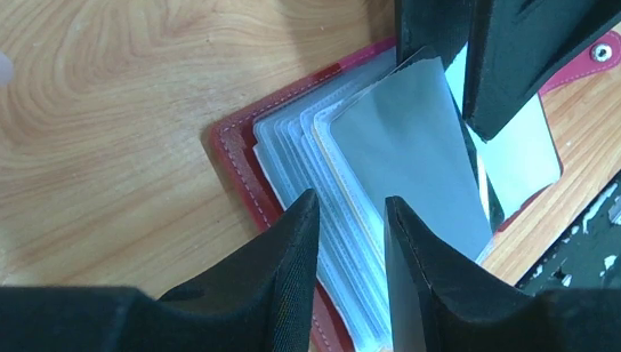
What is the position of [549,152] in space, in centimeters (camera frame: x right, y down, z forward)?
(12.0, -1.2, 23.7)

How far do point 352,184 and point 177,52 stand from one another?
7.0 cm

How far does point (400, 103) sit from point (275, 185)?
0.051 metres

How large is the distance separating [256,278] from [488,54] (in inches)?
3.58

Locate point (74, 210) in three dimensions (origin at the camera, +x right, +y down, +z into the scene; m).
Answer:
(-0.067, 0.010, 0.147)

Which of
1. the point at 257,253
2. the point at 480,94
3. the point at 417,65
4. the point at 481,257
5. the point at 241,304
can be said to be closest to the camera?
the point at 241,304

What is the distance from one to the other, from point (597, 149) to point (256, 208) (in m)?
0.215

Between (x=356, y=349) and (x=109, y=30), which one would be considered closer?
(x=109, y=30)

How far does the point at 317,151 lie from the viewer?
15.9 cm

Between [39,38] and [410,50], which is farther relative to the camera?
[410,50]

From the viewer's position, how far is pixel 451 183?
0.609 ft

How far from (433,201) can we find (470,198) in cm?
2.1

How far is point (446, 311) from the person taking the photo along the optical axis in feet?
0.210

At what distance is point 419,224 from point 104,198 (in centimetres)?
9.3

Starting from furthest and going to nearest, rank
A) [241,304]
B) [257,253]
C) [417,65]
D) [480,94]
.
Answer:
[417,65]
[480,94]
[257,253]
[241,304]

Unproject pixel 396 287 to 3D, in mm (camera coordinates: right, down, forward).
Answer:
(19, 24, 109)

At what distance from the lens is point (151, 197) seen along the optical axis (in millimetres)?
157

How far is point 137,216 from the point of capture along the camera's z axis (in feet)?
0.510

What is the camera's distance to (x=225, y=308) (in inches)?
2.77

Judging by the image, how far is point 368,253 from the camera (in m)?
0.171

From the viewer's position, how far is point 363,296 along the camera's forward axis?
0.176 meters

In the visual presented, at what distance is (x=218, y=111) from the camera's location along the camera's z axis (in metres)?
0.166
